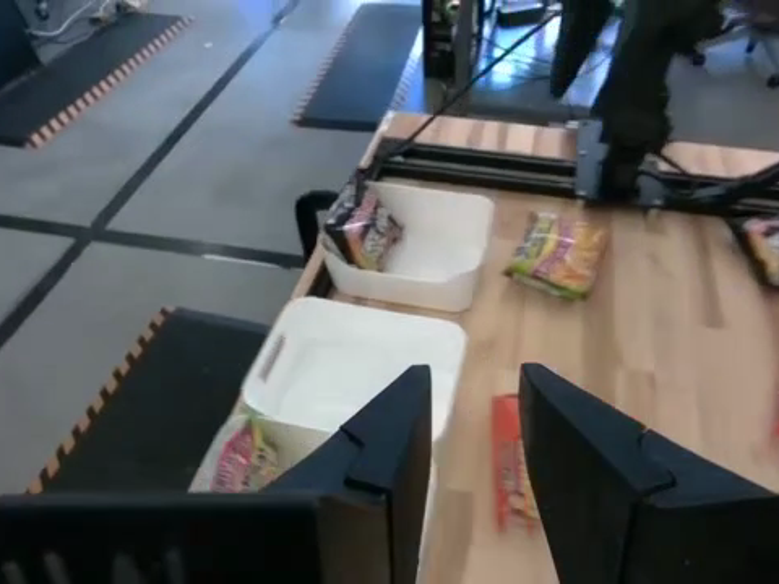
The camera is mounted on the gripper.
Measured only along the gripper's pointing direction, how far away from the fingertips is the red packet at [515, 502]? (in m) 0.292 m
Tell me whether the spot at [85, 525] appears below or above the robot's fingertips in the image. below
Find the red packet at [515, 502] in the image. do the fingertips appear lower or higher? higher
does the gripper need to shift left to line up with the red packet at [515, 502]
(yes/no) no
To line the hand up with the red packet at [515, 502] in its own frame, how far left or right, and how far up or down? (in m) 0.071 m right / 0.286 m down
